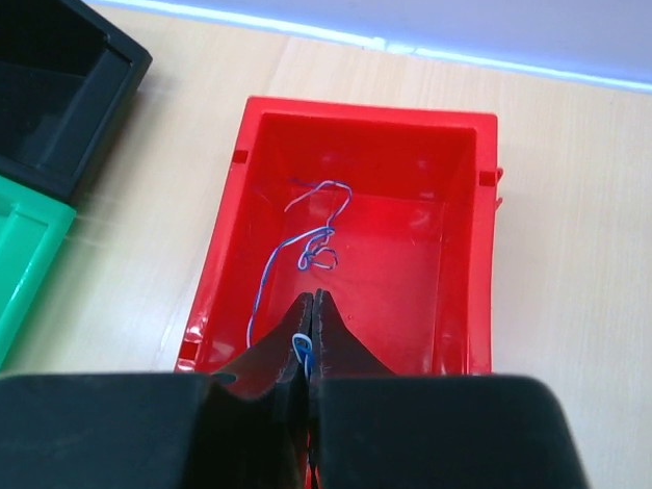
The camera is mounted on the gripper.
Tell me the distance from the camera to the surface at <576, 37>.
10.5 in
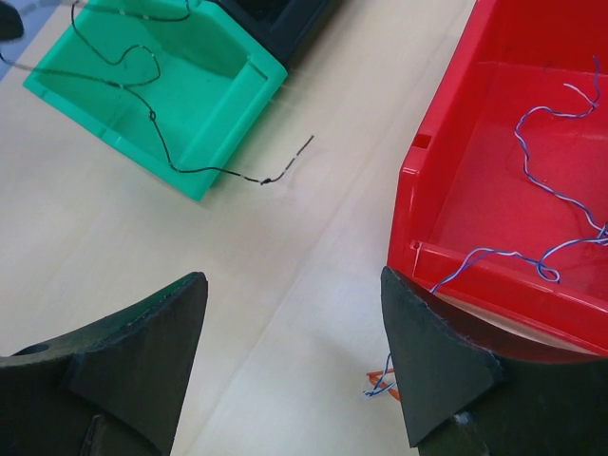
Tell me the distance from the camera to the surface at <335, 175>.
10.6 in
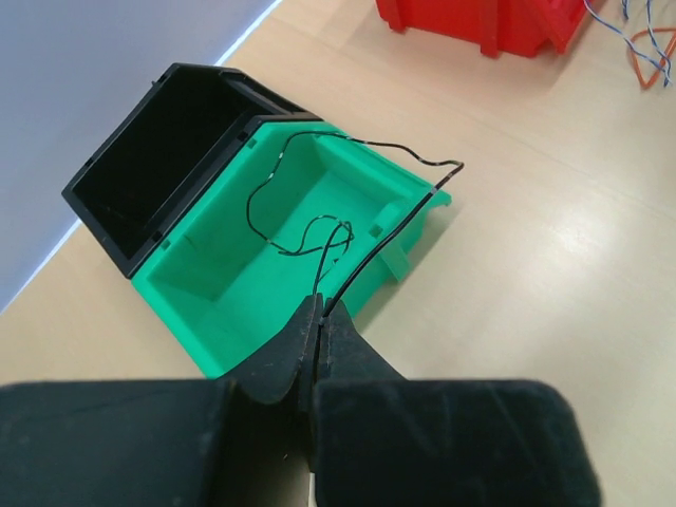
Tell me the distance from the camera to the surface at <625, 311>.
9.6 in
